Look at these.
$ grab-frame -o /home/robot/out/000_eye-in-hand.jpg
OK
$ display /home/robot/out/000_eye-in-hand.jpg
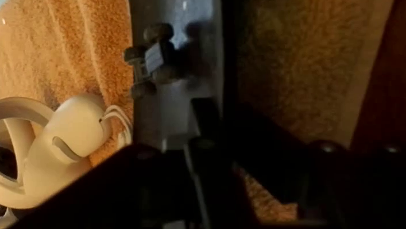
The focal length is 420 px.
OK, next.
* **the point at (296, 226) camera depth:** 101 millimetres.
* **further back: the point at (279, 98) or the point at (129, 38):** The point at (129, 38).
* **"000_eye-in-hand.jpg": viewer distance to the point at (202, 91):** 169 millimetres.
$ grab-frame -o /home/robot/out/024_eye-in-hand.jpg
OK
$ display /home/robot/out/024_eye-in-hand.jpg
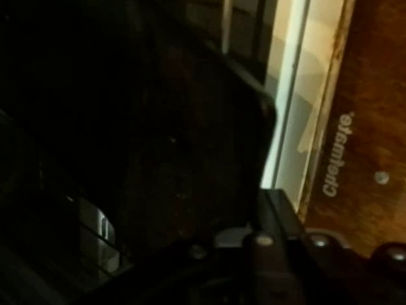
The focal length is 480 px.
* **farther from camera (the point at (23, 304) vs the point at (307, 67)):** The point at (23, 304).
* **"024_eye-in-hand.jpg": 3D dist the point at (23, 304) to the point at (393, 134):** 223 millimetres.
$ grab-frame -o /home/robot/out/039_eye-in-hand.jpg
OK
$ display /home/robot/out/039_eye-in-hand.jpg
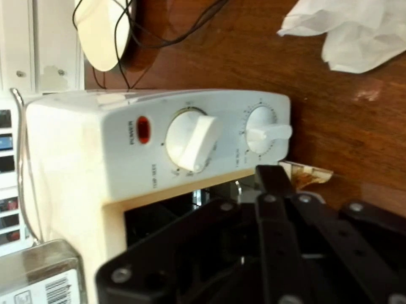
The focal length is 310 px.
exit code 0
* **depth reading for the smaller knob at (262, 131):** 235 millimetres.
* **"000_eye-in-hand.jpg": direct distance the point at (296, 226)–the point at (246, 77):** 91 millimetres.
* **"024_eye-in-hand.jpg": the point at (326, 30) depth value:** 189 millimetres.
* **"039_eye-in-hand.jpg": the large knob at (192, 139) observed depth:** 196 millimetres.
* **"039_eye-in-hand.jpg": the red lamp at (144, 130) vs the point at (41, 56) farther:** The point at (41, 56).
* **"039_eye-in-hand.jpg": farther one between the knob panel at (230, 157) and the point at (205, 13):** The point at (205, 13).
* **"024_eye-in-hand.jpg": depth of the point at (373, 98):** 212 millimetres.
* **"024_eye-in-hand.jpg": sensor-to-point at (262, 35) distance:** 206 millimetres.
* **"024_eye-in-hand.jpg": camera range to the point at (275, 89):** 207 millimetres.
